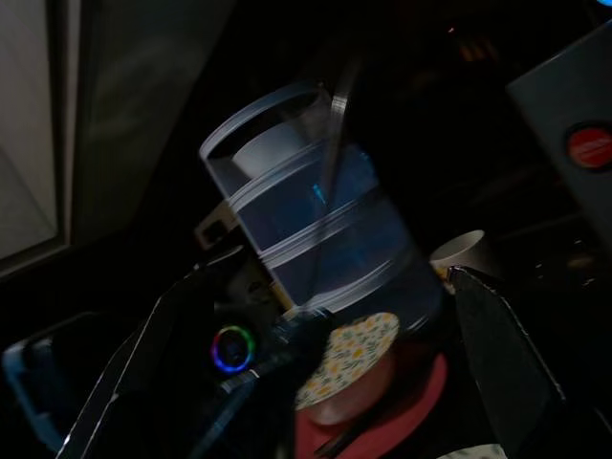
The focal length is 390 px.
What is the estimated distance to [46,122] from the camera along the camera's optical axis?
2.328 ft

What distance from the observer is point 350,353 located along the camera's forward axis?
444 millimetres

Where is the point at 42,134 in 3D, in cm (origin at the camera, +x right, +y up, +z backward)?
(-52.2, 17.0, -76.2)

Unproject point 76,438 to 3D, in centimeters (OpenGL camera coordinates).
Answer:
(-3.6, -3.4, -6.0)

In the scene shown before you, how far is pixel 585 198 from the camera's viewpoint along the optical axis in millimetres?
343

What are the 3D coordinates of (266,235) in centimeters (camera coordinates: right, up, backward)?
(-5.5, -2.1, -54.0)

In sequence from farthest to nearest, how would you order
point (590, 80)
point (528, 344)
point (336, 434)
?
point (336, 434), point (590, 80), point (528, 344)

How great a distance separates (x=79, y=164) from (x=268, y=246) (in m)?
0.532

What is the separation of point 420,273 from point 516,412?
488 millimetres

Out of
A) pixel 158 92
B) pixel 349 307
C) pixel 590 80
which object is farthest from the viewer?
pixel 158 92

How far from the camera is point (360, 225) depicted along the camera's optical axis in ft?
1.712

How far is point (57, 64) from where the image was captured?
56.1 cm

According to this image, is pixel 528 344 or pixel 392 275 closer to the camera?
pixel 528 344

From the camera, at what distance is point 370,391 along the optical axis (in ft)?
1.240

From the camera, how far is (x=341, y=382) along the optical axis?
0.393 metres

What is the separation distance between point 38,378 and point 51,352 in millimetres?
12

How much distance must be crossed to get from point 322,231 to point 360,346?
15.1 centimetres

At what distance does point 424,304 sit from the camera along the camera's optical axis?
0.539 meters

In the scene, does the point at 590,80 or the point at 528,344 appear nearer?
the point at 528,344

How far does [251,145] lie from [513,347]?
1.662ft

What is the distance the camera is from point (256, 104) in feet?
1.755

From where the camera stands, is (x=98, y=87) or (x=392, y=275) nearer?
(x=392, y=275)

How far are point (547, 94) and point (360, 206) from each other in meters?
0.253
